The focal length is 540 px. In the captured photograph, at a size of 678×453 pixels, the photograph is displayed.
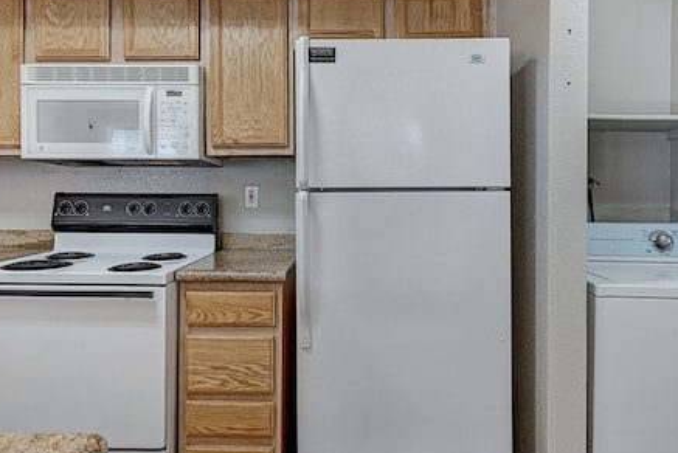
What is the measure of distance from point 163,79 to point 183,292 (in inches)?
36.8

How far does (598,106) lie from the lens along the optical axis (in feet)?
7.67

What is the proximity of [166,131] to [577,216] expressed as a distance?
164cm

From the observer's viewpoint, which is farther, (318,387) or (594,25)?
(594,25)

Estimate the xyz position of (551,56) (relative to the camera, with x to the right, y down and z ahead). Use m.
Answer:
(0.67, -0.53, 1.64)

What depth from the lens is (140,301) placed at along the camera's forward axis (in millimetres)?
1912

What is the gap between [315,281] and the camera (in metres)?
1.82

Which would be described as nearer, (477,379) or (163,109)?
(477,379)

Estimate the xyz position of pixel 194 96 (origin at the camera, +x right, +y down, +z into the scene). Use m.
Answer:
(-0.62, -0.56, 2.27)

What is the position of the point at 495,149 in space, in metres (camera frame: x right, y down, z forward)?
(0.52, -0.26, 1.76)

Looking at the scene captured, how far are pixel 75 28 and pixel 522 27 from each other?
191cm

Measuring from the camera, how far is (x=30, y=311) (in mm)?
1932

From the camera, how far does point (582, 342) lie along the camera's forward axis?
1706mm

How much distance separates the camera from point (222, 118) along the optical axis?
236cm

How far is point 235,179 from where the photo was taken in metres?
2.66

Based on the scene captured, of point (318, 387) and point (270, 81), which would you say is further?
point (270, 81)

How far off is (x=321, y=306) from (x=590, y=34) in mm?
1699

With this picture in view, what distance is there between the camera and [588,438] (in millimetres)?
1736

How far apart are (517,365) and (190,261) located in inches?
53.9

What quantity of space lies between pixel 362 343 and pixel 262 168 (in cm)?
116

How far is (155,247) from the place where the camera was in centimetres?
256
